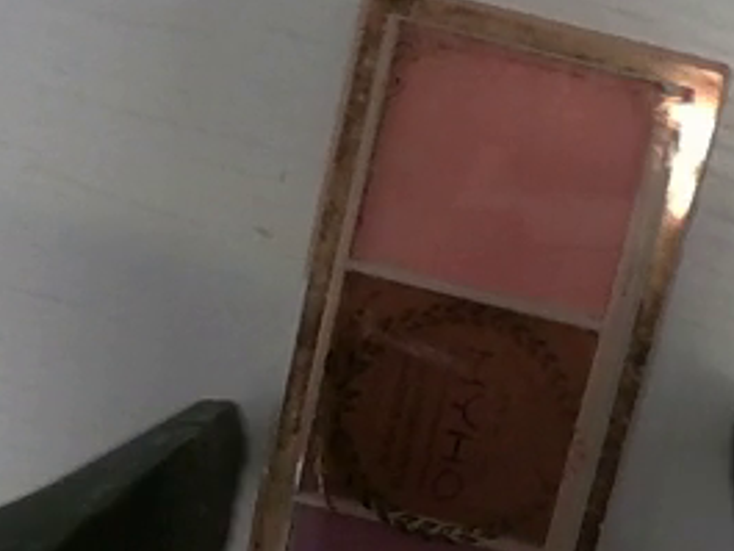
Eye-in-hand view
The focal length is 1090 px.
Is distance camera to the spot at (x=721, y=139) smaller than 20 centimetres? yep
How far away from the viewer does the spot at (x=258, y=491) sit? 15.2 centimetres
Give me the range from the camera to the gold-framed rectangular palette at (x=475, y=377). 14.3 centimetres
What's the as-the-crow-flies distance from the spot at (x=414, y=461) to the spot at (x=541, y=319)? 2.6 centimetres
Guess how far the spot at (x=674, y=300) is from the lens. 14.0 centimetres
